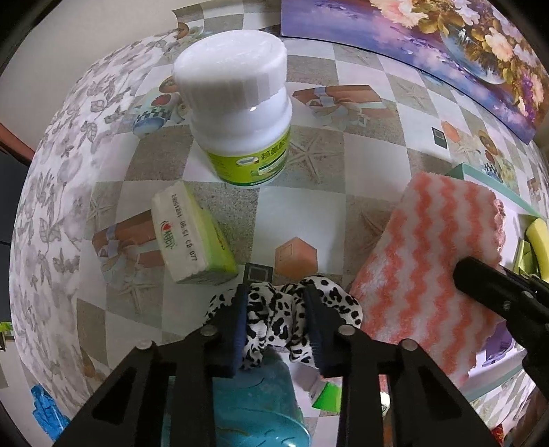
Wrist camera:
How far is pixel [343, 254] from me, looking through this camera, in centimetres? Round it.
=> 15 cm.
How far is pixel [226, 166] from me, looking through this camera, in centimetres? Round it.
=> 12 cm.
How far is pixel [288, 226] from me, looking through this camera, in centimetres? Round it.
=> 15 cm.
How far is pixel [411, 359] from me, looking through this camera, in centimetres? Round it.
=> 5 cm.
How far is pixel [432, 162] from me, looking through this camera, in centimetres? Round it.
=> 16 cm.
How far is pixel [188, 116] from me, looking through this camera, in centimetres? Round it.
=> 18 cm.
